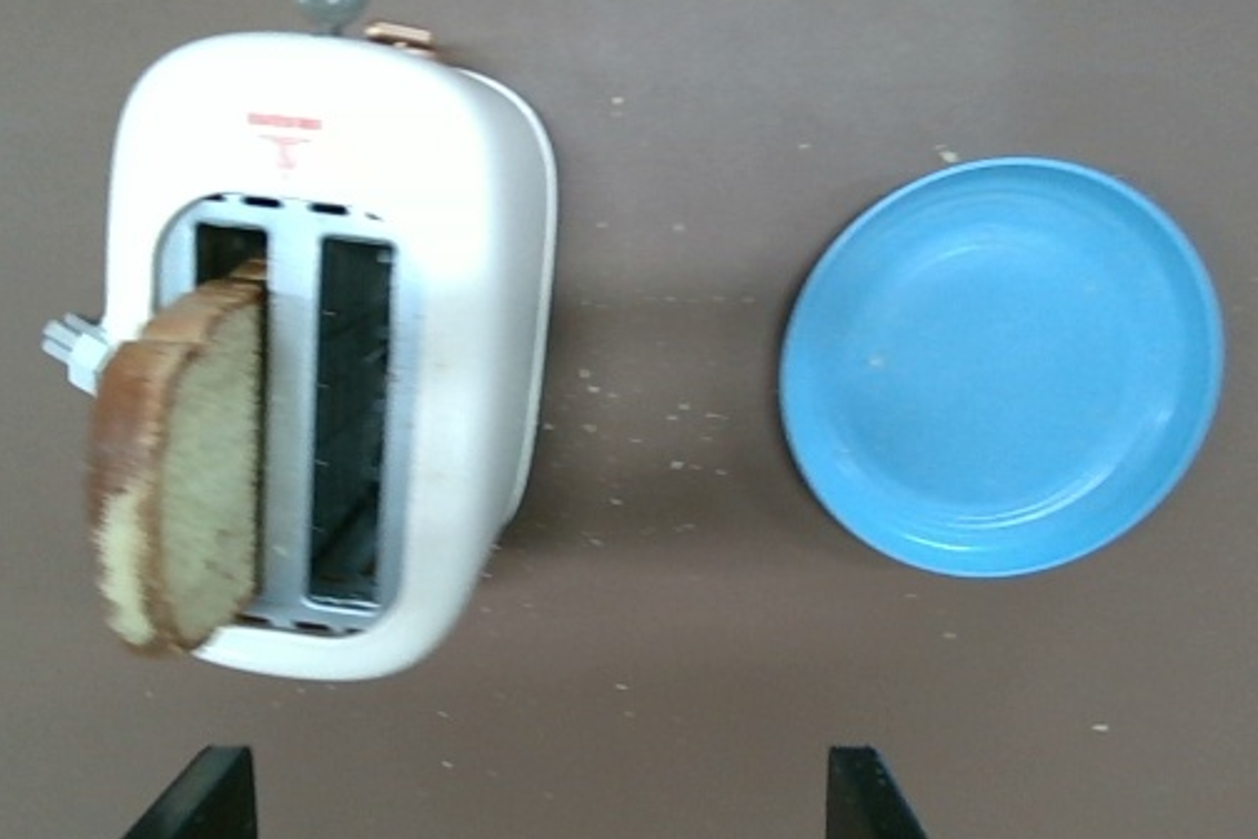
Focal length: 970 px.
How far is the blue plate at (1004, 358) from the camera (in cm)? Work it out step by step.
Real size ≈ 19.9 cm
Opposite edges: (782, 367), (1221, 367)
Size in the image = 1221 - 782 = 439 px
Depth = focal length * real size / size in the image = 970 * 19.9 / 439 = 44.0 cm
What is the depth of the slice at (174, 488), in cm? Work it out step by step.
Real size ≈ 10.0 cm
Opposite edges: (170, 648), (179, 301)
Size in the image = sqrt((179 - 170)^2 + (648 - 301)^2) = 347 px
Depth = focal length * real size / size in the image = 970 * 10.0 / 347 = 28.0 cm
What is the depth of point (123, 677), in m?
0.528
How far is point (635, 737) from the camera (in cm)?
52.4
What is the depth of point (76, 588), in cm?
51.6
